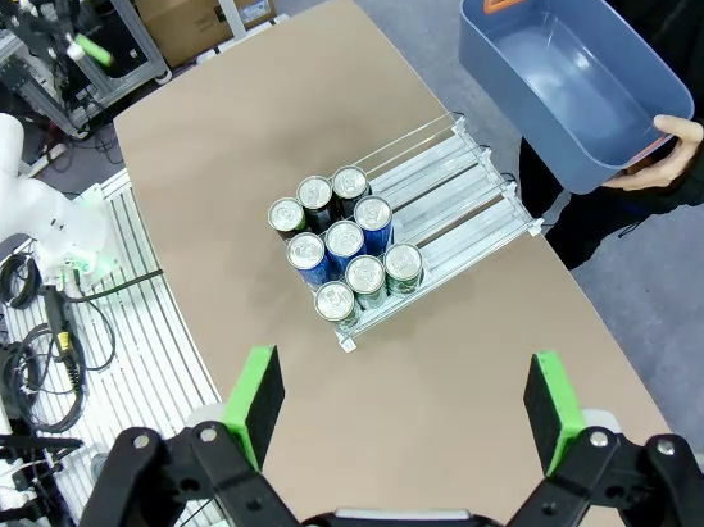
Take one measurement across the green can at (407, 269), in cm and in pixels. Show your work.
Real size ≈ 4.8 cm
Endpoints: (385, 269), (422, 269)
Size in pixels = 422 − 385 = 37 px
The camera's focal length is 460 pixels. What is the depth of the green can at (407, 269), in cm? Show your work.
Depth = focal length × real size ÷ size in pixels = 460 × 4.8 ÷ 37 = 59.7 cm
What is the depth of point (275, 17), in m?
2.01
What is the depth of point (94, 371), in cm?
81.0
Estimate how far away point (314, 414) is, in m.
0.67
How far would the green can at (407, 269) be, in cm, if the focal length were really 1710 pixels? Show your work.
Depth = focal length × real size ÷ size in pixels = 1710 × 4.8 ÷ 37 = 221.8 cm
